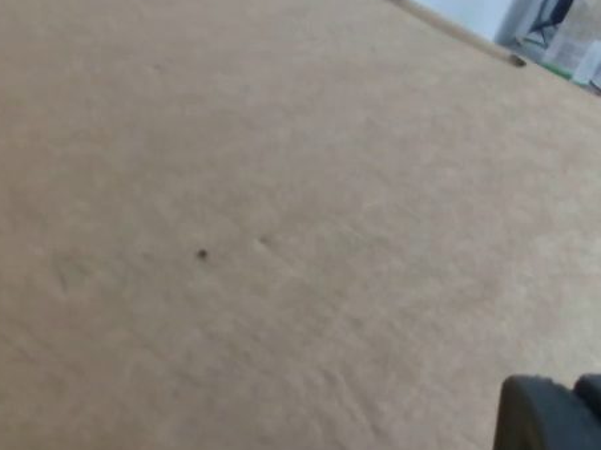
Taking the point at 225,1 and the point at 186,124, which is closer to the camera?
the point at 186,124

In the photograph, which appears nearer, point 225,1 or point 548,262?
point 548,262

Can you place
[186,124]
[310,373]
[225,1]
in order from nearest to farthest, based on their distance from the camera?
[310,373]
[186,124]
[225,1]

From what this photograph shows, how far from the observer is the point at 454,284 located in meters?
0.165

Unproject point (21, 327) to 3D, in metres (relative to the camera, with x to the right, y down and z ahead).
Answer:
(-0.044, 0.016, 0.124)

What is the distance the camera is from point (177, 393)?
12.2cm

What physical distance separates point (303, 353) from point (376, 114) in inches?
4.02

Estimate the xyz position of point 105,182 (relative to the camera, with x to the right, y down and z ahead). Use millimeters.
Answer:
(-40, -9, 162)

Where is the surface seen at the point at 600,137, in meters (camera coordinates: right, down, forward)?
(0.088, -0.026, 0.248)

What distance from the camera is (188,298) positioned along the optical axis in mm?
140

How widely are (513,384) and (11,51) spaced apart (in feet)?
0.478

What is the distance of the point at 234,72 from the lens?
8.70 inches

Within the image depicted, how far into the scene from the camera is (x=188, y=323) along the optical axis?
0.135 metres

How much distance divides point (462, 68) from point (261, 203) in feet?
0.398

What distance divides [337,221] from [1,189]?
68 mm

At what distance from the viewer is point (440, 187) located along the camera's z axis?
198mm

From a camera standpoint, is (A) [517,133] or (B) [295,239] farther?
(A) [517,133]

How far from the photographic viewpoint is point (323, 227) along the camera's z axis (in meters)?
0.170

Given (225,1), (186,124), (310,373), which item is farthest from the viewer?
(225,1)

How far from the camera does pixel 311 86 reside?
8.89 inches

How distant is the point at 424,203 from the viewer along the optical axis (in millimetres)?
189

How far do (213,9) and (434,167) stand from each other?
0.093m

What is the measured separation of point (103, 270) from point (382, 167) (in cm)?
8.2
